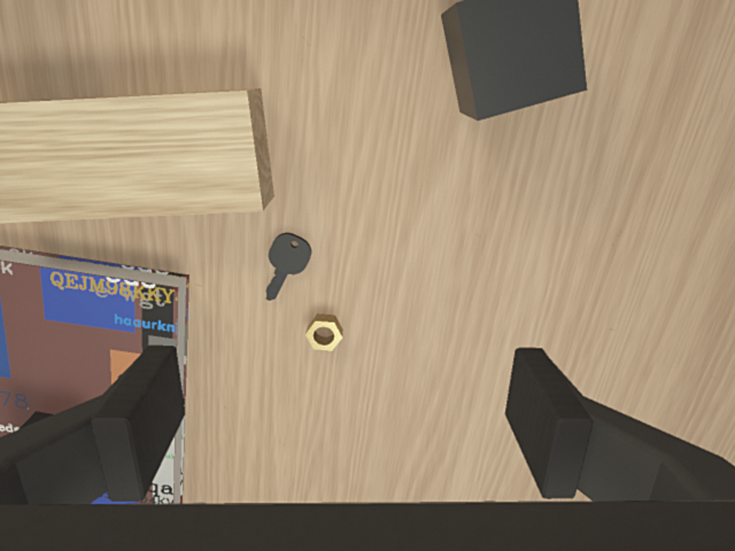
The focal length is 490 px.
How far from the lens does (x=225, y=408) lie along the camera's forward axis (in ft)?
1.08

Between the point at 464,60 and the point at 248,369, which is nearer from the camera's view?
the point at 464,60

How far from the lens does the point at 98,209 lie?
24.4 centimetres

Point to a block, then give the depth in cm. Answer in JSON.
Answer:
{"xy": [133, 156], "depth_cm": 23.4}

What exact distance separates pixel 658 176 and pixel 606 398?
0.479ft

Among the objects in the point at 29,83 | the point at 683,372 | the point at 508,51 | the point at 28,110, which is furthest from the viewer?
the point at 683,372

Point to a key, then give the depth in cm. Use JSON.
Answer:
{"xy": [286, 261], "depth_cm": 28.4}

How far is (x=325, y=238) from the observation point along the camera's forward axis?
0.925ft

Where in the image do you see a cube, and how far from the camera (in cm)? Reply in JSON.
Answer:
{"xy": [513, 53], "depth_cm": 20.2}

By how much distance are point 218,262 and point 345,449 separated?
0.16 metres

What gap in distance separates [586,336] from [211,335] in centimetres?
23.3

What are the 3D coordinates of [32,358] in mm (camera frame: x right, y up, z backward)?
(-198, -49, -292)

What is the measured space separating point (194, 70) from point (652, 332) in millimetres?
302

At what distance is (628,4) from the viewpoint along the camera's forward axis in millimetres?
235

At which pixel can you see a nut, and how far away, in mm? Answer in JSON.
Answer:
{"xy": [322, 340], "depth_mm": 302}

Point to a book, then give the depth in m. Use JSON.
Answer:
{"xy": [85, 339], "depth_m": 0.287}

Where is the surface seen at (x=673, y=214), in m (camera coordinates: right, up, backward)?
(0.171, 0.034, -0.275)

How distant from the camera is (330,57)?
245mm

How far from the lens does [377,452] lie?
342 mm

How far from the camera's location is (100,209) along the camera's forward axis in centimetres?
24.4

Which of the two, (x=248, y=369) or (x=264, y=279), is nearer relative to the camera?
(x=264, y=279)

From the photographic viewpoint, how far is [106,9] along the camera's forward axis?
0.24 metres
